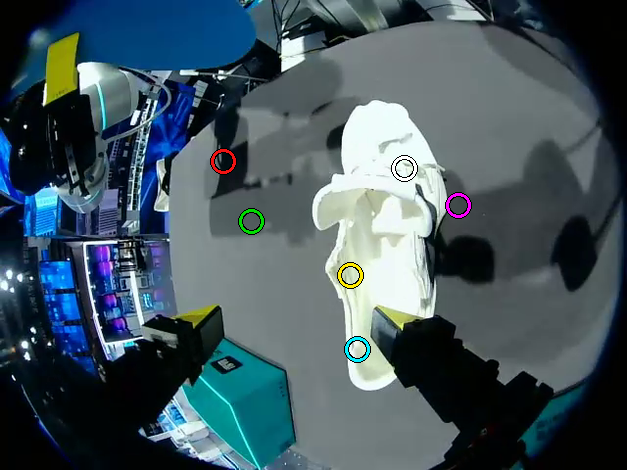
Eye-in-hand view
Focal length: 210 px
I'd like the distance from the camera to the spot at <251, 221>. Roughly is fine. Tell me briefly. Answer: Roughly 38 cm.
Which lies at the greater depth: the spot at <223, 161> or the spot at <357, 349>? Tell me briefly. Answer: I'd go with the spot at <223, 161>.
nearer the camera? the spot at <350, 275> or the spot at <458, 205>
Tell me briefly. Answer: The spot at <350, 275> is nearer the lens.
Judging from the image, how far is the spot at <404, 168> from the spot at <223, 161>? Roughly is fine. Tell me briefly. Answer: Close to 41 cm.
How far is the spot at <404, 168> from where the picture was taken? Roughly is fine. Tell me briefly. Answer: 16 cm from the camera.
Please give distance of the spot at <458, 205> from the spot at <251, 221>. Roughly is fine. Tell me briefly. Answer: Approximately 34 cm.
